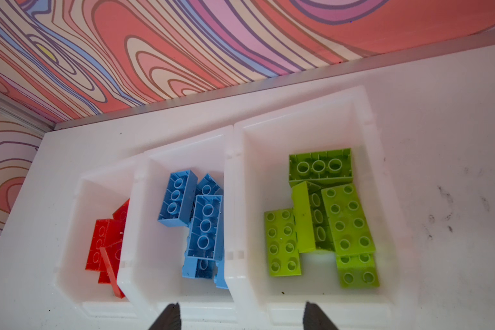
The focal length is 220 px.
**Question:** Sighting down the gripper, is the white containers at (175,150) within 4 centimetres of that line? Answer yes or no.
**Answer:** no

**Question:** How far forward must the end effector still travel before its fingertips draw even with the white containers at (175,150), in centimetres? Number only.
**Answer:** 18.0

